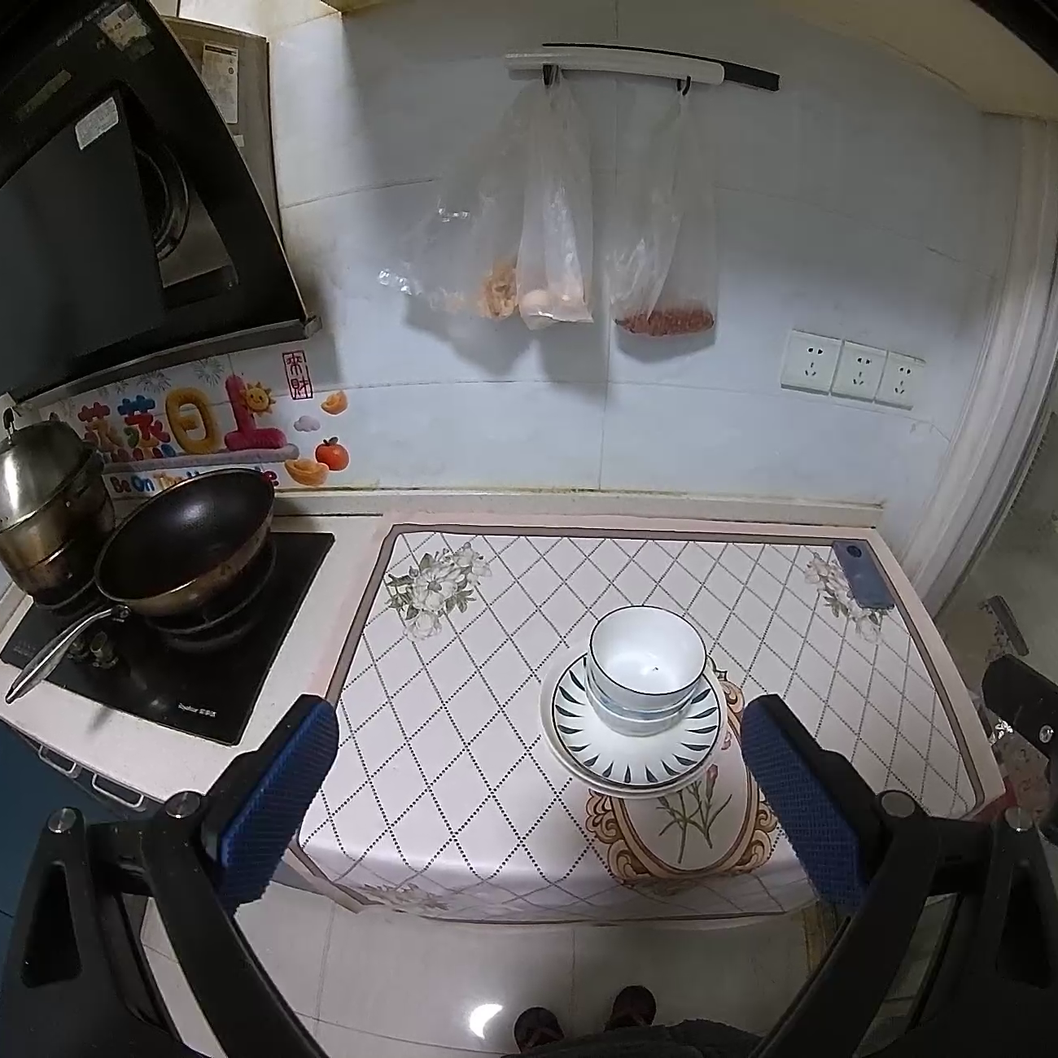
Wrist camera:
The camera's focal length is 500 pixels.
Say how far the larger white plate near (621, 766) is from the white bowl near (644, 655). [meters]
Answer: 0.118 meters.
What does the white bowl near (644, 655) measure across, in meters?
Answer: 0.113 meters.
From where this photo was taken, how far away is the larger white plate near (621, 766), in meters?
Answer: 0.469 meters.
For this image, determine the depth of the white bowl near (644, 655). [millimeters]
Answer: 509 millimeters.
